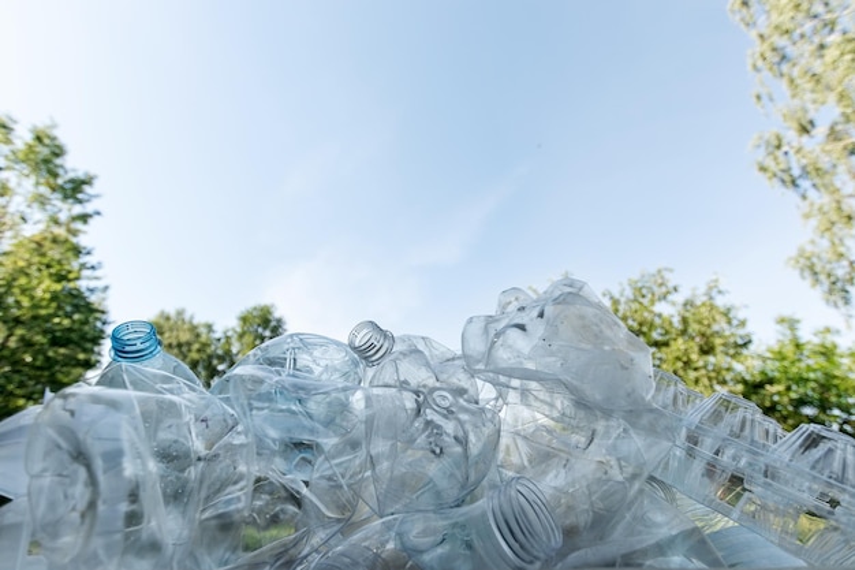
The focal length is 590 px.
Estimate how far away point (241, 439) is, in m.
0.273
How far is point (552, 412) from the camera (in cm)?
30.4
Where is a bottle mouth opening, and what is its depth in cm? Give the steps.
Location: (523, 524)
Endpoints: (510, 480), (537, 566)
Size in the image = √((537 − 510)² + (566 − 480)²) = 90 px
Real size ≈ 3.2 cm
Distance = focal length × real size ÷ size in the image = 590 × 3.2 ÷ 90 = 21.0 cm
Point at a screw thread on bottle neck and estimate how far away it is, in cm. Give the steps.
Location: (134, 342)
Endpoints: (112, 346), (157, 338)
Size in the image = √((157 − 112)² + (346 − 338)²) = 46 px
Real size ≈ 2.7 cm
Distance = focal length × real size ÷ size in the image = 590 × 2.7 ÷ 46 = 34.6 cm
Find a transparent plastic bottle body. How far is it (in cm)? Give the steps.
Location: (422, 424)
Endpoints: (402, 335), (443, 507)
Size in the image = √((443 − 402)² + (507 − 335)²) = 177 px
Real size ≈ 8.5 cm
Distance = focal length × real size ÷ size in the image = 590 × 8.5 ÷ 177 = 28.3 cm
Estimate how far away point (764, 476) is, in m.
0.280
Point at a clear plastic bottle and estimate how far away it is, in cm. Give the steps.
Location: (139, 356)
Endpoints: (111, 353), (201, 382)
Size in the image = √((201 − 111)² + (382 − 353)²) = 95 px
Real size ≈ 5.4 cm
Distance = focal length × real size ÷ size in the image = 590 × 5.4 ÷ 95 = 33.5 cm
